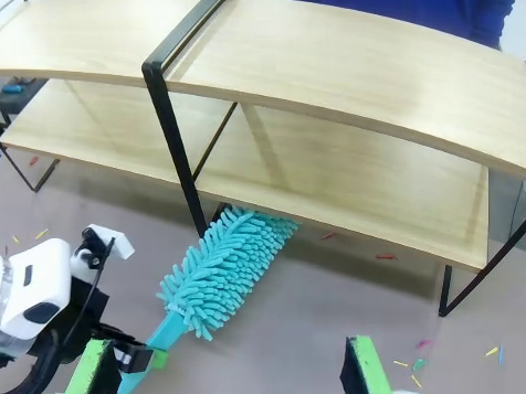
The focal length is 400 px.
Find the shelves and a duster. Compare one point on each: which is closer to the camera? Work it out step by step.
Shelves: pixel (334, 66), depth ≈ 35.4 cm
Duster: pixel (221, 268), depth ≈ 50.5 cm
Compare the depths: 35.4 < 50.5
Closer: shelves
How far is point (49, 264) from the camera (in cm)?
30.8
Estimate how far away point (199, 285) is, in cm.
48.8
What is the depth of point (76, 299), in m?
0.35
